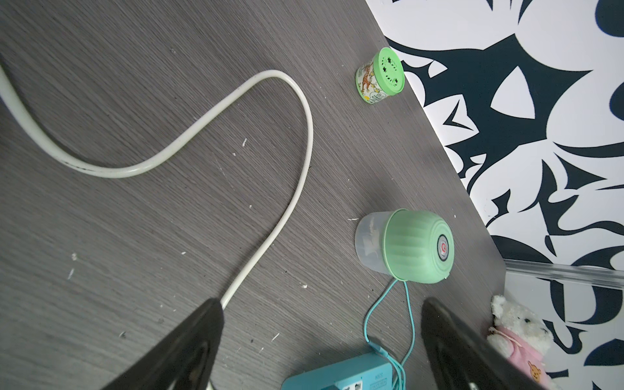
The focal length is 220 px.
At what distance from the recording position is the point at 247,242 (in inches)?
9.16

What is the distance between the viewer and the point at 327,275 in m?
0.291

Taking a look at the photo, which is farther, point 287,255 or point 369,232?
point 369,232

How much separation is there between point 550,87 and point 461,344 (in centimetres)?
55.4

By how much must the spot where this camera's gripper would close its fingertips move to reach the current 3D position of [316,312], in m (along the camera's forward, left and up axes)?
(0.180, 0.001, -0.097)

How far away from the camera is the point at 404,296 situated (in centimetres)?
38.8

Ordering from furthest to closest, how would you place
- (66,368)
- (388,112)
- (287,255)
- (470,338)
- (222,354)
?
(388,112) → (287,255) → (222,354) → (66,368) → (470,338)

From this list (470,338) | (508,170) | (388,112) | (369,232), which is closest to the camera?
(470,338)

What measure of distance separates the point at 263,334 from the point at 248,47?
0.303 meters

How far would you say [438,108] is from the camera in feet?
1.712

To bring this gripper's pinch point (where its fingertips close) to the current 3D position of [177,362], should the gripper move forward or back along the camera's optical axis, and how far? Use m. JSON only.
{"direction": "back", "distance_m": 0.022}

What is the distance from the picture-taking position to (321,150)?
1.013ft

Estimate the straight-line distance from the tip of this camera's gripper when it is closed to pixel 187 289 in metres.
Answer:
0.159

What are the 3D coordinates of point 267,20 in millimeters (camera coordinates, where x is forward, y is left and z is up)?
(277, 64, 199)

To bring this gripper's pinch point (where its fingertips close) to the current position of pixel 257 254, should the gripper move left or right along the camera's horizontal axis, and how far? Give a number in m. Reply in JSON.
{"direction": "left", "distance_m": 0.063}

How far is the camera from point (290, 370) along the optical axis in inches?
9.67

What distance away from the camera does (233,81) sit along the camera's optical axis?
0.242m

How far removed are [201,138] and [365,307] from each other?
0.305 meters

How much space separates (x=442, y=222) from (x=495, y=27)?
1.163 ft

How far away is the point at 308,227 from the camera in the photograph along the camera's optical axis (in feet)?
0.924

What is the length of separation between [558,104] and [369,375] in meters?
0.559

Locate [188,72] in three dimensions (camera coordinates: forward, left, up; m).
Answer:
(0.216, 0.128, 0.106)

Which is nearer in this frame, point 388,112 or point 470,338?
point 470,338

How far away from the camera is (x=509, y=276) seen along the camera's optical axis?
30.74 inches

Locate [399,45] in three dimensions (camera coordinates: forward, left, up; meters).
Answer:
(0.461, -0.173, 0.281)

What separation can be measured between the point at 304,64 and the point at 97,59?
21.6 cm

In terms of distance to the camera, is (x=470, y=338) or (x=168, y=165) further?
(x=168, y=165)
